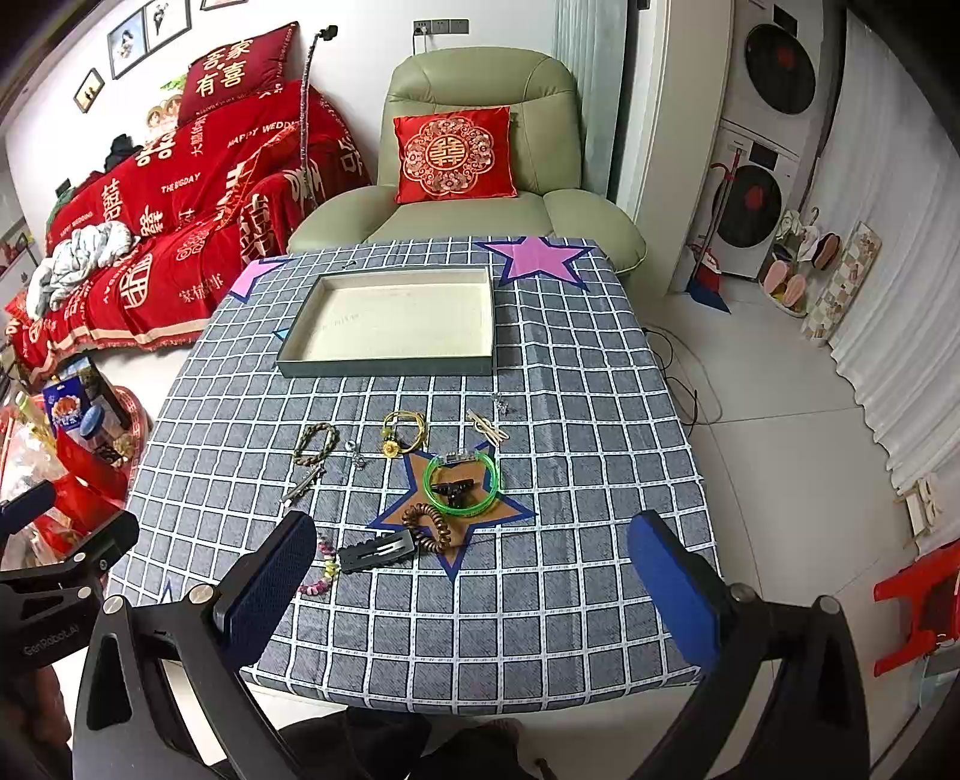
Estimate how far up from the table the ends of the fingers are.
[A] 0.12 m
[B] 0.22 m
[B] 0.22 m
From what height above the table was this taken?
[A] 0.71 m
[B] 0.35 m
[B] 0.35 m
